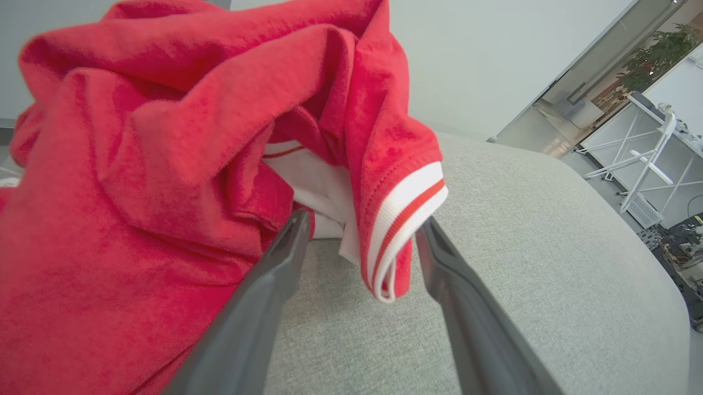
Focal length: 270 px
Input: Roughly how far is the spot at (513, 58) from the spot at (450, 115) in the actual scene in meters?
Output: roughly 0.206 meters
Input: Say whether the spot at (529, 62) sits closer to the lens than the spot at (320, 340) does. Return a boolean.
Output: false
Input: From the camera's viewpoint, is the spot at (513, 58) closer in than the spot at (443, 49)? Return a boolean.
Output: false
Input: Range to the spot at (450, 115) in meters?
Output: roughly 0.777 meters
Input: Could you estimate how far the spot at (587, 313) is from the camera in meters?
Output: roughly 0.266 meters
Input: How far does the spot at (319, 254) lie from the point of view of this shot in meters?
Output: roughly 0.175 meters
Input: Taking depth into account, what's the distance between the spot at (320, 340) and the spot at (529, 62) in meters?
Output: roughly 0.930 meters
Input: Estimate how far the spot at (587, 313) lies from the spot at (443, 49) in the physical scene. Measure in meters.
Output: roughly 0.582 meters
